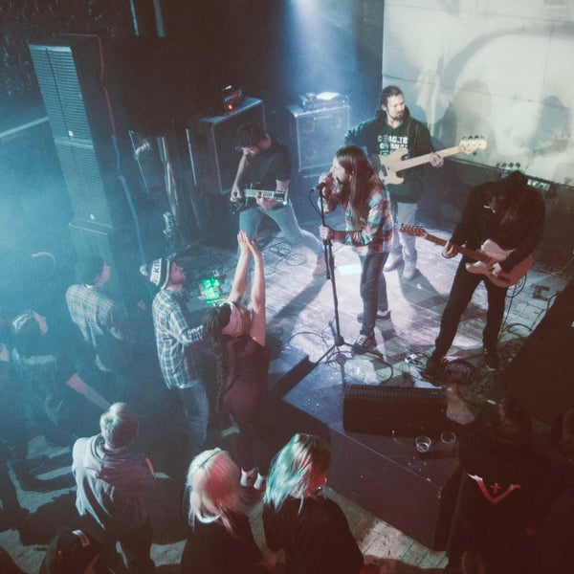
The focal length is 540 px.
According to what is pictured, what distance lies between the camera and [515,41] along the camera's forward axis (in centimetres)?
518

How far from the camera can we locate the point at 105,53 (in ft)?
14.8

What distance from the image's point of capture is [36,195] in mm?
5047

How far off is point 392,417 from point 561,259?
3.31 m

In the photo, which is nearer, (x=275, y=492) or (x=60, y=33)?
(x=275, y=492)

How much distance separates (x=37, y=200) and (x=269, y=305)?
2390 millimetres

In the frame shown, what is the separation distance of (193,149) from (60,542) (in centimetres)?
440

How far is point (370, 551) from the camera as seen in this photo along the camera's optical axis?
3.29 meters

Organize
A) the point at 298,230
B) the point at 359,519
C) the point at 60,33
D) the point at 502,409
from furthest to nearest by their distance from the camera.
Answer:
the point at 298,230, the point at 60,33, the point at 359,519, the point at 502,409

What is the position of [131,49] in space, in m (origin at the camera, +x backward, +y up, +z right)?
(-5.45, 2.40, -1.57)

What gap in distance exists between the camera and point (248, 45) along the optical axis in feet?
20.1

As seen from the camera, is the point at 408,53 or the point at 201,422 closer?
the point at 201,422

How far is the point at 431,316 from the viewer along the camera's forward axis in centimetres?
478

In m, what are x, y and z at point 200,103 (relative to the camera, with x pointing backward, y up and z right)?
(-5.97, 2.03, -0.96)

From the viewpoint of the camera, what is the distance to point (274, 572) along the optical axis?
264 centimetres

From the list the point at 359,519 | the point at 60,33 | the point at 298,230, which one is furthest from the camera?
the point at 298,230

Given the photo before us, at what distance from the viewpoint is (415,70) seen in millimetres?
6012

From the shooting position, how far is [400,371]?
13.6 ft

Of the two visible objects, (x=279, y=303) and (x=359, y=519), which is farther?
(x=279, y=303)

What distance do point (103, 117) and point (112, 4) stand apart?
4.74 ft

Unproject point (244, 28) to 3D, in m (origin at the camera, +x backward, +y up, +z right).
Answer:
(-6.02, 2.89, -0.47)

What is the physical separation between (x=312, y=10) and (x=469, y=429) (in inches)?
208

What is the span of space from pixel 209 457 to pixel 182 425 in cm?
178
